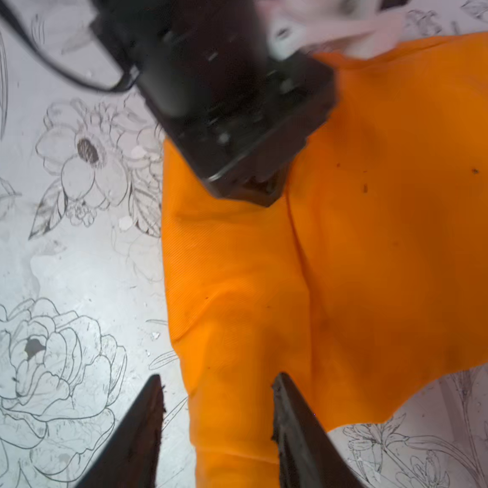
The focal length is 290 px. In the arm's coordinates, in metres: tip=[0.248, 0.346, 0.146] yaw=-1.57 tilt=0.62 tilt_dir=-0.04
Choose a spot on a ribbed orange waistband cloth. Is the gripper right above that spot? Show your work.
Ribbed orange waistband cloth: pixel (424, 261)
Going straight down, the gripper lands at: (216, 340)
Error right in the picture: about 0.157 m
Error up in the picture: about 0.048 m
Picture right, in the arm's axes = (cos(yaw), sin(yaw)) = (cos(-1.57), sin(-1.57)) = (0.001, -1.000)
Picture up, in the arm's axes = (-sin(yaw), cos(yaw)) = (1.000, 0.001)
Move = error right * picture right + error up * picture up = 0.157 * (0.001, -1.000) + 0.048 * (1.000, 0.001) = (0.048, -0.157) m
New position = tip + move = (0.248, 0.346) + (0.048, -0.157) = (0.296, 0.189) m
Distance to move = sqrt(0.048^2 + (-0.157)^2) = 0.164 m
Lined up (within 0.02 m)? 0.164 >= 0.02, so no
